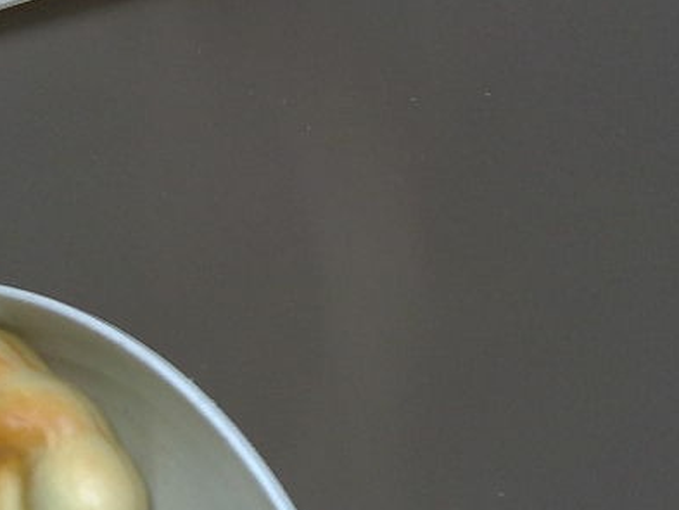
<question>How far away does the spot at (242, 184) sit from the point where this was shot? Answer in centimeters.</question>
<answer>about 31.9 cm</answer>
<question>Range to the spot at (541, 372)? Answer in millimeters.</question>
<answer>about 291 mm</answer>
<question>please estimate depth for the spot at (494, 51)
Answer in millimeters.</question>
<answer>about 286 mm</answer>
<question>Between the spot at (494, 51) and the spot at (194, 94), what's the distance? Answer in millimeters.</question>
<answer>about 121 mm</answer>
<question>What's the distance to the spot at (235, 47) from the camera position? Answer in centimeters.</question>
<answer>about 31.5 cm</answer>
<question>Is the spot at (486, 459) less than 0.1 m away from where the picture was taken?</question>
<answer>no</answer>
